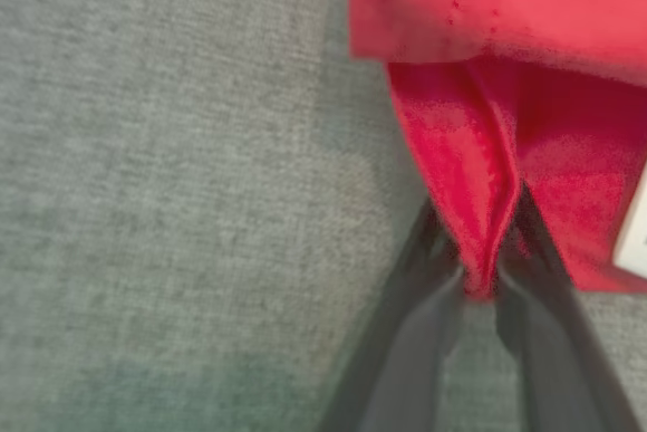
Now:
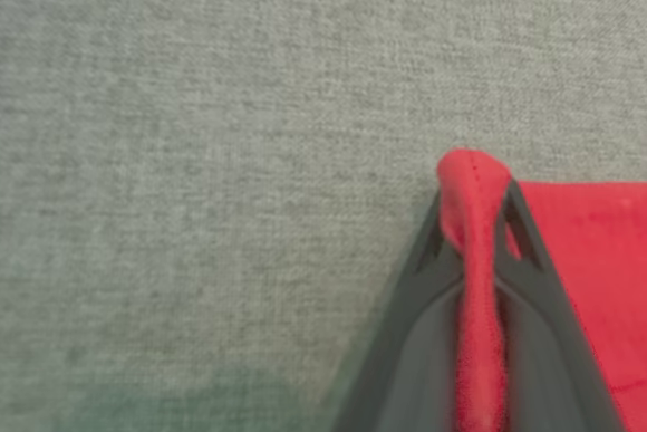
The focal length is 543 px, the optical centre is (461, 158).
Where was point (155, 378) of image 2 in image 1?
out of view
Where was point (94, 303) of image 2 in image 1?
out of view
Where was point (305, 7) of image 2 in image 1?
out of view
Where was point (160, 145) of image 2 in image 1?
out of view
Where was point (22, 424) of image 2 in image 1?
out of view
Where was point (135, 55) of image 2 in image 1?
out of view
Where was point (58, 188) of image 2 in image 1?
out of view
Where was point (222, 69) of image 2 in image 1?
out of view
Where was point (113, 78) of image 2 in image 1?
out of view
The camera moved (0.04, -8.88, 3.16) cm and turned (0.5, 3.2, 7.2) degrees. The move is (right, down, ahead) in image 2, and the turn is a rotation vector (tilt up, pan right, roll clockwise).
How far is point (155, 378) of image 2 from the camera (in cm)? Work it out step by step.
Same point in image 1: out of view, so can't triangulate
Depth ≈ 8.0 cm
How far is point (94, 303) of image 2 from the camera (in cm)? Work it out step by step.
Same point in image 1: out of view, so can't triangulate
Depth ≈ 8.1 cm
